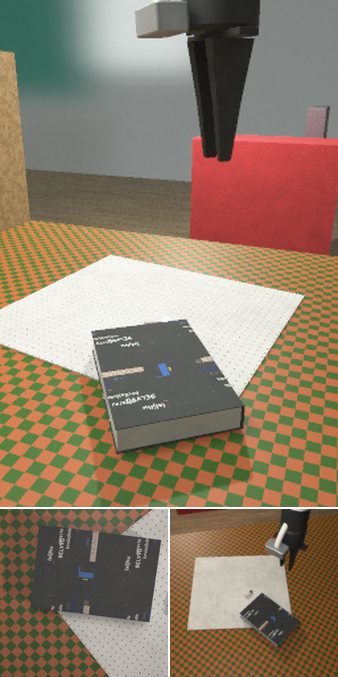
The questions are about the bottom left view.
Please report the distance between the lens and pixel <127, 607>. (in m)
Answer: approximately 0.32 m
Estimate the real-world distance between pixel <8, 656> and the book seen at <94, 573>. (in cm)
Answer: approximately 20 cm
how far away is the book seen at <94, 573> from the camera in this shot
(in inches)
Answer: approximately 13 in
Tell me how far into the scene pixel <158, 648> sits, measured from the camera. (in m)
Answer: approximately 0.35 m
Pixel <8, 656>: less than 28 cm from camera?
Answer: no
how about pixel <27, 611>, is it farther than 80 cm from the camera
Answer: no
